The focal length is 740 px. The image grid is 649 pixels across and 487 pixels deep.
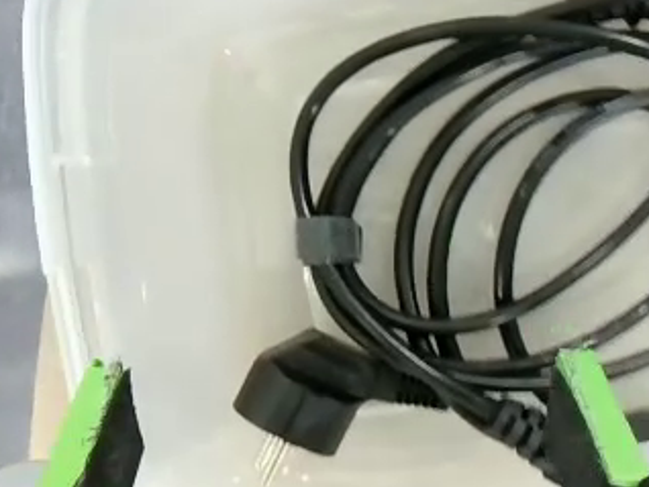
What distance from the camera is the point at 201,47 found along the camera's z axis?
0.23m

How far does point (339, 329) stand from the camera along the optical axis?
0.25m

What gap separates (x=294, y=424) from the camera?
224mm

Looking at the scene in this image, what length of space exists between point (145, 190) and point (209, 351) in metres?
0.07

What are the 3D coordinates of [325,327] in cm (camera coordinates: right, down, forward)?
(0.0, 2.8, 24.9)

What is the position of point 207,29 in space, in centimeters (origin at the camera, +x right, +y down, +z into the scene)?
(-3.8, -6.8, 22.6)

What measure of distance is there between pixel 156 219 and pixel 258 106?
0.07 metres

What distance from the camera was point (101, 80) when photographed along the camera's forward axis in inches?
6.69

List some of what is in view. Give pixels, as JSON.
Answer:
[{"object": "coiled black power cable", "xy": [329, 241]}, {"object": "clear plastic tub", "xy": [54, 88]}]

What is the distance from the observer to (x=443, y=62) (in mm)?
219

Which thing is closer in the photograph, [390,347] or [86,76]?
[86,76]

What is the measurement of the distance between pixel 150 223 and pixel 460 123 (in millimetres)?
103

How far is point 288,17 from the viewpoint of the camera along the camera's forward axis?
234mm

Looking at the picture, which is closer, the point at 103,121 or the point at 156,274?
the point at 103,121

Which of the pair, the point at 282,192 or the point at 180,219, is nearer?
the point at 180,219

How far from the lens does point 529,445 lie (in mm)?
219

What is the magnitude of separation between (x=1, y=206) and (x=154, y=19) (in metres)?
1.07

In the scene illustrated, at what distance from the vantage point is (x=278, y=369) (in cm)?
22.3
